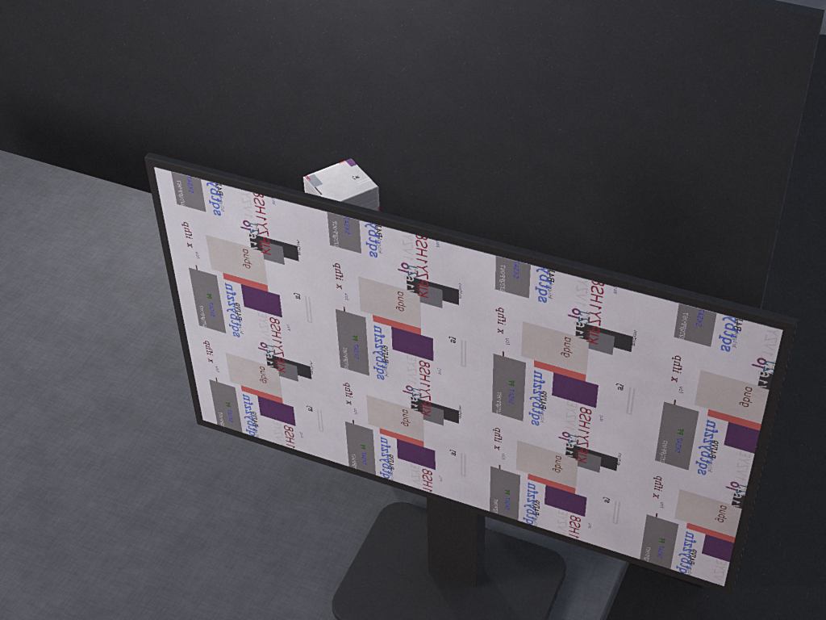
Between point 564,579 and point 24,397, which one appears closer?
point 564,579

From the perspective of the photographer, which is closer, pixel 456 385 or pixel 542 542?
pixel 456 385

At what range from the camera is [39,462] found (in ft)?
5.32

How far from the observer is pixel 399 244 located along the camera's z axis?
115.4 cm

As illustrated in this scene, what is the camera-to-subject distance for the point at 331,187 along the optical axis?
5.505 ft

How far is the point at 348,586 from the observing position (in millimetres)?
1472

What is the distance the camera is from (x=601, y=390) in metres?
1.17

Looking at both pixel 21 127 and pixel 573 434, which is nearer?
pixel 573 434

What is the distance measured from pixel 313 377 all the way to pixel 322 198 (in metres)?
0.23

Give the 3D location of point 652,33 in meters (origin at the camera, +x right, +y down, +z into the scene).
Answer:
(0.324, -0.374, 1.853)

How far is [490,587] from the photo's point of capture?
4.812 ft

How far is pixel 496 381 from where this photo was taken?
1219 mm

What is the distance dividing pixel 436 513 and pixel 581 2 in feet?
2.65

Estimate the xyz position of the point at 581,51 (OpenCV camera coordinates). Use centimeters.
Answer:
(23.6, -36.2, 192.0)

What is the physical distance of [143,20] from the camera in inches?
88.23

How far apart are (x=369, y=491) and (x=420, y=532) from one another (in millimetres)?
90

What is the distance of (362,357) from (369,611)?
32.6 centimetres

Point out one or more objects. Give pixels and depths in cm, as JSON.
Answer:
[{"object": "monitor", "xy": [471, 392], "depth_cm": 124.3}]
